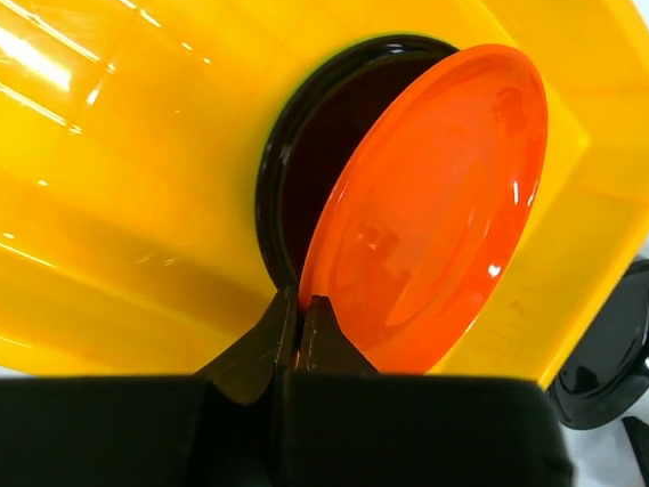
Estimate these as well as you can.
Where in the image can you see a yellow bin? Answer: (96, 179)
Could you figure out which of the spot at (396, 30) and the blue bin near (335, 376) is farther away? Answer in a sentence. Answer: This image doesn't seem to have a blue bin in it.
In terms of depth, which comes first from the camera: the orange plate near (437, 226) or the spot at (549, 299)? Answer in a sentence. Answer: Between the orange plate near (437, 226) and the spot at (549, 299), the one more in the foreground is the orange plate near (437, 226).
